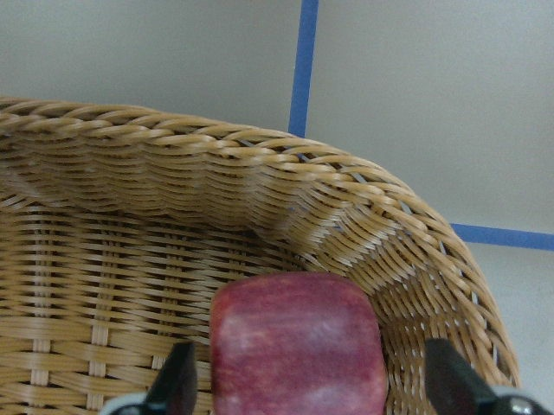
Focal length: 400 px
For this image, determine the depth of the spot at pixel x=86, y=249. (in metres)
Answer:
0.215 m
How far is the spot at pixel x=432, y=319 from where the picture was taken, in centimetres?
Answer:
18.7 cm
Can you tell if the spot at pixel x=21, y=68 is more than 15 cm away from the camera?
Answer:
Yes
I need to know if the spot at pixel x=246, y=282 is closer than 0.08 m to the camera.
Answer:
No
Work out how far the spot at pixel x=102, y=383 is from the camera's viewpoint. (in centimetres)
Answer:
20.8 cm
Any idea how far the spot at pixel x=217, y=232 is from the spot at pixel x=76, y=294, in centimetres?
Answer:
8.0 cm
